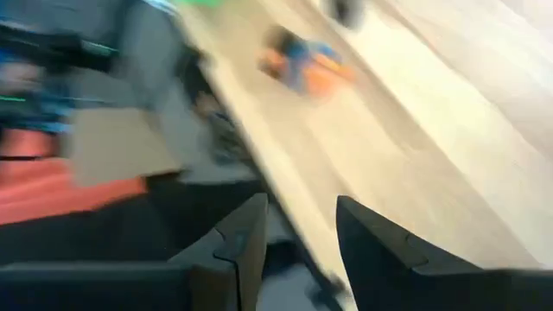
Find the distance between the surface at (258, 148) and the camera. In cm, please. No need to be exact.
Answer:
It's roughly 38 centimeters from the lens.
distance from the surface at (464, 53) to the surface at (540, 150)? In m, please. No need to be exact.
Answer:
Estimated: 0.09 meters.
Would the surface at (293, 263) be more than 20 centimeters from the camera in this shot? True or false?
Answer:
true
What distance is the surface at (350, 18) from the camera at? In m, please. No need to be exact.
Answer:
It's 0.27 meters away.
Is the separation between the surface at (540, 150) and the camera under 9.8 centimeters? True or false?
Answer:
false
